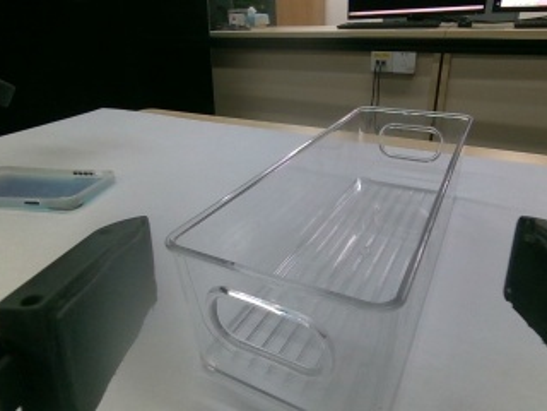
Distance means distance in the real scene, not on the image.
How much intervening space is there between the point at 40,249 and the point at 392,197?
11.58 inches

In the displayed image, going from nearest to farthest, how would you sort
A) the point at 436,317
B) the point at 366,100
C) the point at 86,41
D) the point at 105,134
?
1. the point at 436,317
2. the point at 105,134
3. the point at 86,41
4. the point at 366,100

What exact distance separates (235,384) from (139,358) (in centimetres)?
5.6

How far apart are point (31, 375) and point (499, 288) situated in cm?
24.2

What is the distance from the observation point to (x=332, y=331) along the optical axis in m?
0.128

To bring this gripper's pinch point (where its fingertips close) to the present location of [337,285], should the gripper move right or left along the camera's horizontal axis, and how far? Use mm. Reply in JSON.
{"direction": "right", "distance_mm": 26}

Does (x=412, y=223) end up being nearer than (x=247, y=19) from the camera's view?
Yes

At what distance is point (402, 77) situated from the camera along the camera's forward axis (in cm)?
143.2

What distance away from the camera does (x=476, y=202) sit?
31.4 cm

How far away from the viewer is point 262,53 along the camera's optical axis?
1647 mm

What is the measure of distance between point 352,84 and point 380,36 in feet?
0.844

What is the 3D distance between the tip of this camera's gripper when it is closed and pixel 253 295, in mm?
45

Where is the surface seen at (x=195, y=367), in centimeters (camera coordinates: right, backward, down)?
(-3.9, -19.1, 8.2)

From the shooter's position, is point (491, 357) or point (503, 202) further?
point (503, 202)

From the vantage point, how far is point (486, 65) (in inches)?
50.50

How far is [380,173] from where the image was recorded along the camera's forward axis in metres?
0.357

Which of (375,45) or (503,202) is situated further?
(375,45)

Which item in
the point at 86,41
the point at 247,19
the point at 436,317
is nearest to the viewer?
the point at 436,317

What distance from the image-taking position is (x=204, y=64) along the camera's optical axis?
1.455 metres

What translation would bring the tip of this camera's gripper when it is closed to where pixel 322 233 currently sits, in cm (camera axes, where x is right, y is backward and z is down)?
(2.3, -17.9, 1.6)

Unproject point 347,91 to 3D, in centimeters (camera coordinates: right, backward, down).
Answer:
(31.4, -154.6, -47.8)

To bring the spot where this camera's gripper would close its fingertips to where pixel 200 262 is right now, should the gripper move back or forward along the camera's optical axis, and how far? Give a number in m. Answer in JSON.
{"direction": "forward", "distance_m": 0.033}

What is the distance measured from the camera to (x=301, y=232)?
0.277 metres

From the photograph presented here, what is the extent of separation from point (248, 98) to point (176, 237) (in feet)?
5.613

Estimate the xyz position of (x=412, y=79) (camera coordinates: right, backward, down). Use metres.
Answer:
(0.545, -1.418, -0.491)

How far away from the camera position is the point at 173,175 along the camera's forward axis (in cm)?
41.5

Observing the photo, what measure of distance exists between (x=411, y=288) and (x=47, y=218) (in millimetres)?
336
